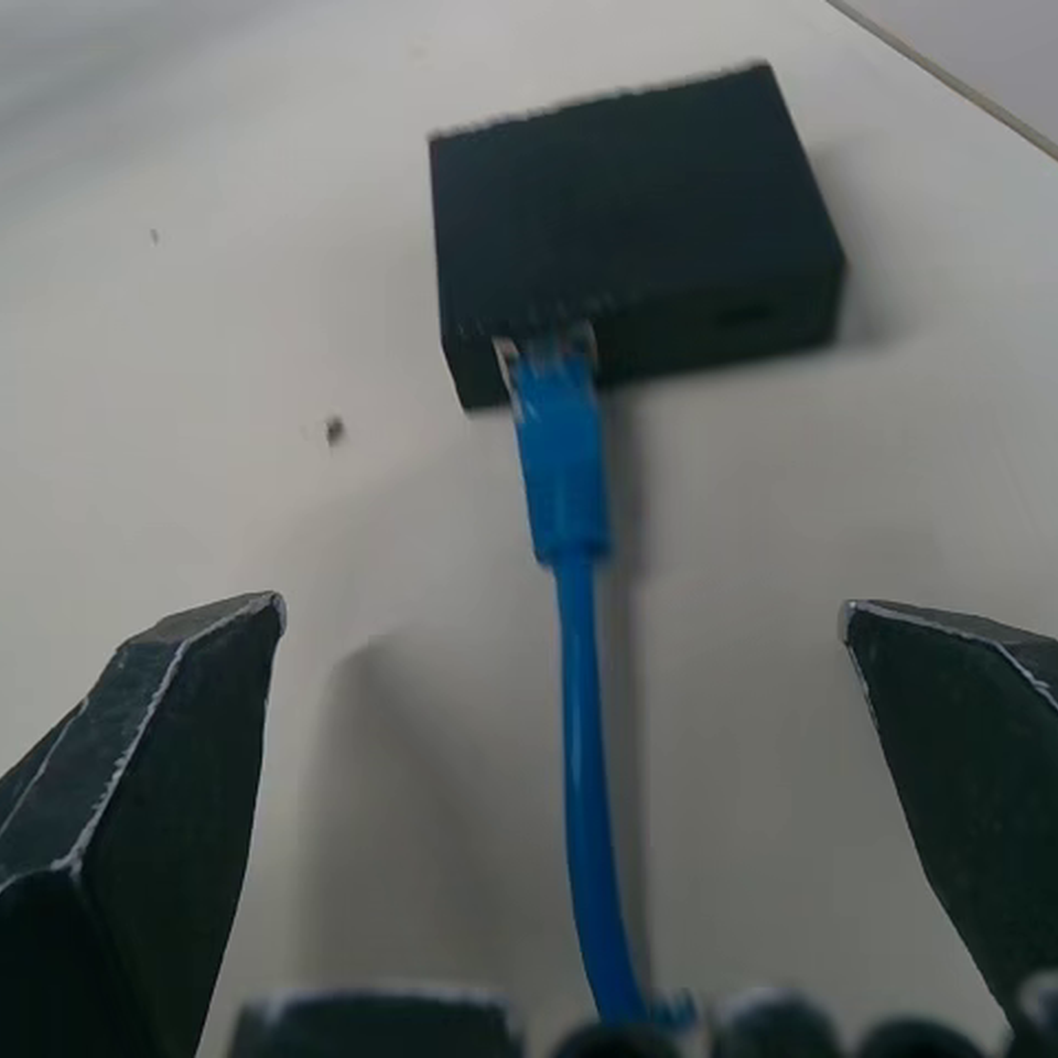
What does the small black box measure across? Report lengths in centimetres. Tell me briefly.
5.6 cm
How far from the camera would you say the small black box is? Report lengths in centimetres. Tell me briefly.
It's about 12.6 cm away.
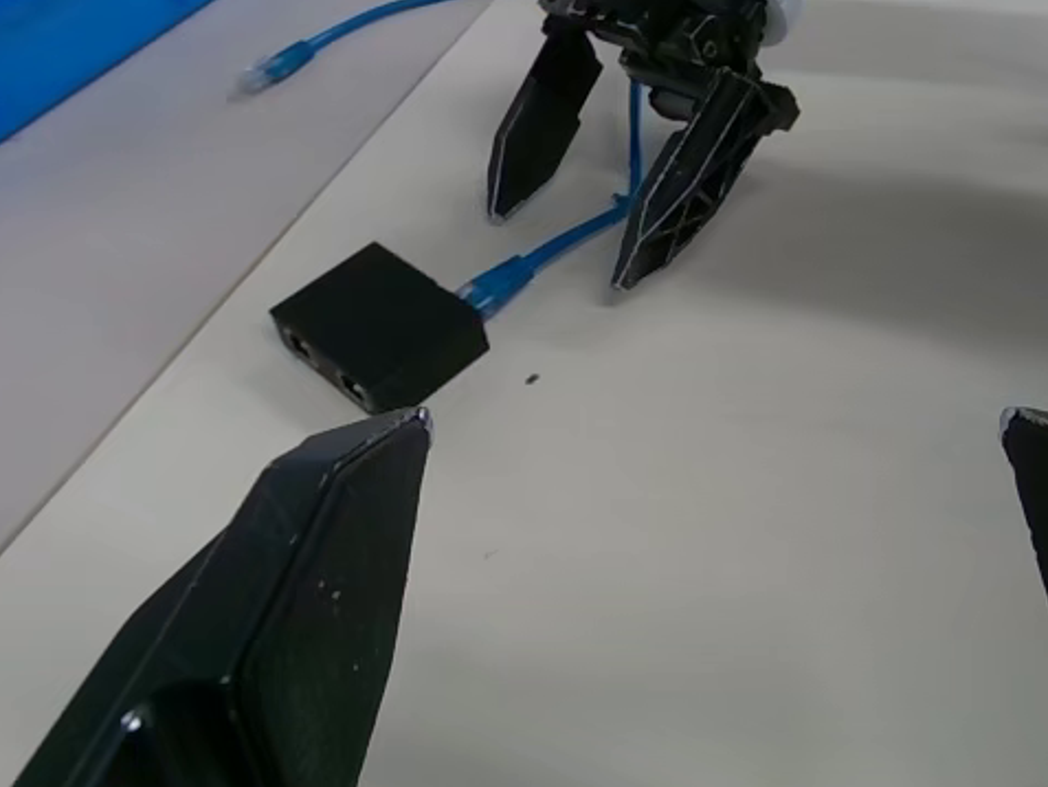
How far from the camera would you say the small black box is? Report lengths in centimetres. Tell me briefly.
It's about 27.2 cm away.
